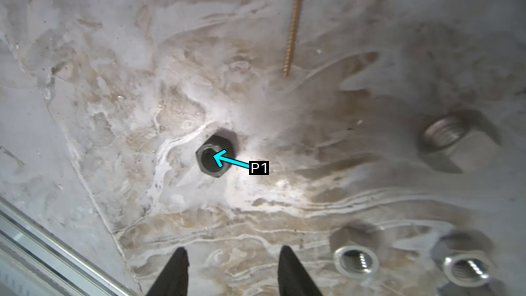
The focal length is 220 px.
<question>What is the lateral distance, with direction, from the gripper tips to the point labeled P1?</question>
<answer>From here, 0.010 m left.</answer>
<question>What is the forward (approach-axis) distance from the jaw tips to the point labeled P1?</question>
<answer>The point labeled P1 is 0.052 m ahead.</answer>
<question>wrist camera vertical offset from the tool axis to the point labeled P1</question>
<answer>Nudge it 0.015 m up.</answer>
